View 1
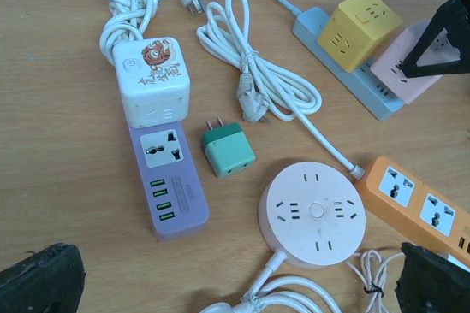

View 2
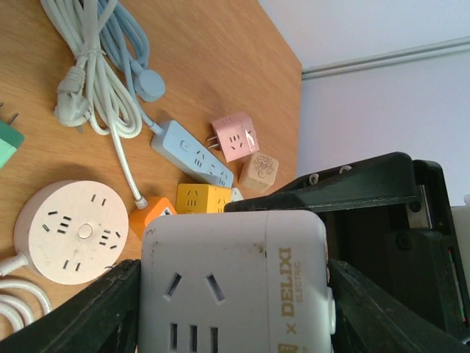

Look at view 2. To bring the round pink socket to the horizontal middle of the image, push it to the right.
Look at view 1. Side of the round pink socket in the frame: right.
